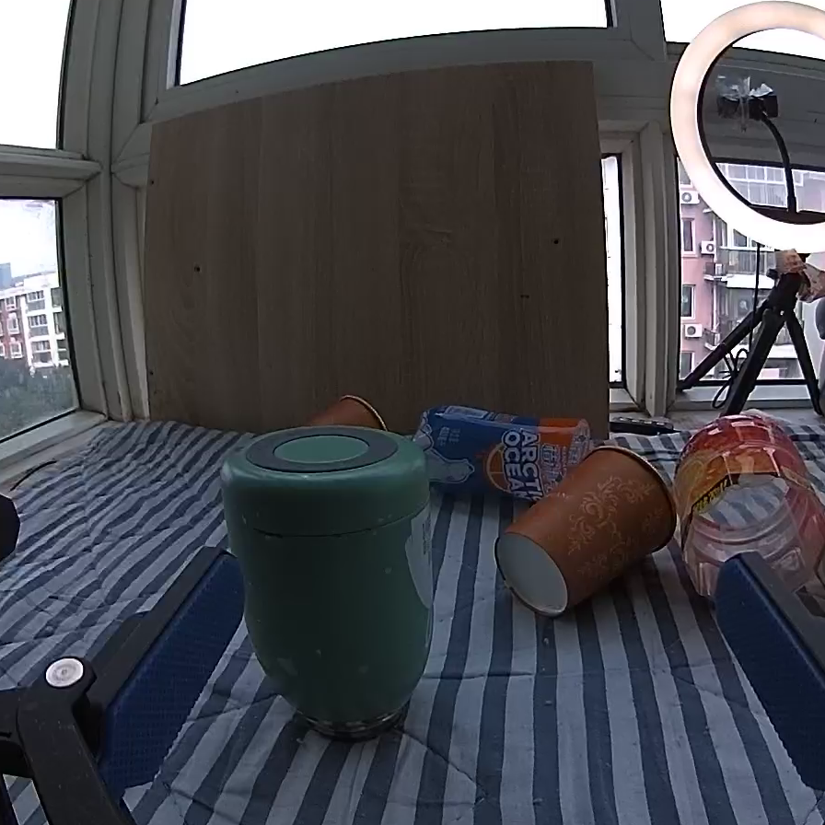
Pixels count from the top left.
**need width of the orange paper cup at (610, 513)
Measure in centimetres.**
5.7 cm

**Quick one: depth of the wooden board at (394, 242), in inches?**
22.6 in

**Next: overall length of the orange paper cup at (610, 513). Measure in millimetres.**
102 mm

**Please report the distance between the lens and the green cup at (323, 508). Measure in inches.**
6.6 in

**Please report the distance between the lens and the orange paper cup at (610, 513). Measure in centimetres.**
28.4 cm

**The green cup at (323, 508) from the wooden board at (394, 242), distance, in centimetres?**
45.0 cm

